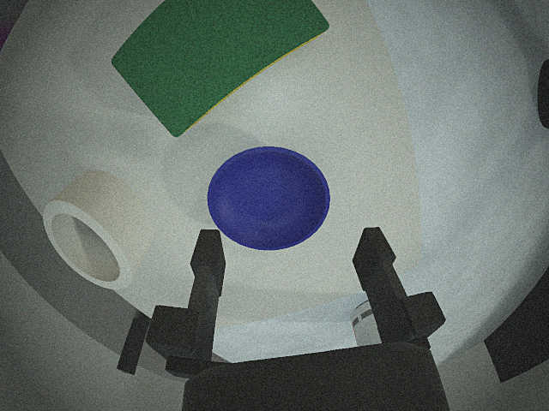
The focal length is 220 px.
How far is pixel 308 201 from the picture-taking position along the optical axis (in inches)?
6.22

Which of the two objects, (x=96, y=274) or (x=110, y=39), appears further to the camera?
(x=96, y=274)

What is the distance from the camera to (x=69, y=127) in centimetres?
12.0

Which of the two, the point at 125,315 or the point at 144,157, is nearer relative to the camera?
the point at 144,157

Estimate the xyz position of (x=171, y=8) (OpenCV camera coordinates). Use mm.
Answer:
(-48, -93, 67)

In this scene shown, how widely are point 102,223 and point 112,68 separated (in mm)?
107

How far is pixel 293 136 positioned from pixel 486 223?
271 millimetres

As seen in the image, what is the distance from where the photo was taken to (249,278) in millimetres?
215

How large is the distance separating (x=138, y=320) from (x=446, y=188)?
2571mm

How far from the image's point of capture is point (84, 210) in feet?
0.361

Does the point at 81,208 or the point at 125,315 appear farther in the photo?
the point at 125,315

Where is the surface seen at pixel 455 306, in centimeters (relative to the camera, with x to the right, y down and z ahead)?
(36.8, 20.6, 31.2)

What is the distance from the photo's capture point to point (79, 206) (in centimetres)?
10.8

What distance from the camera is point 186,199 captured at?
0.162 m

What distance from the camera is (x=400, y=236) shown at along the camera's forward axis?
0.622ft

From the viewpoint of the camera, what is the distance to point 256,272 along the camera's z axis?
0.210 m

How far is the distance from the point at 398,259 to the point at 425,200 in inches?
2.95
